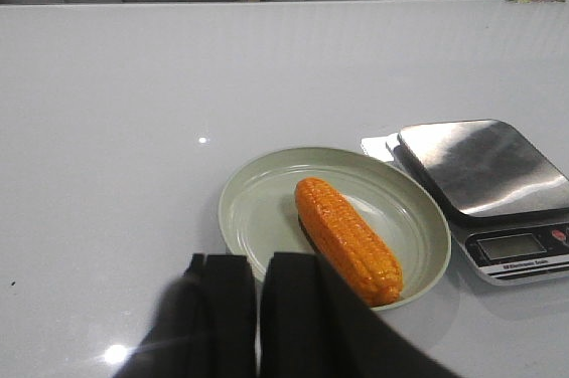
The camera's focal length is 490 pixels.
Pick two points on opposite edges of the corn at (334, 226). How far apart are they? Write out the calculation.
Physical span ≈ 12.9 cm
Edge pixels: (297, 184), (397, 298)
Span in the image = √((397 − 297)² + (298 − 184)²) = 152 px
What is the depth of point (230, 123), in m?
0.57
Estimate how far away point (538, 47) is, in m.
0.81
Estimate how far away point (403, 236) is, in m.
0.44
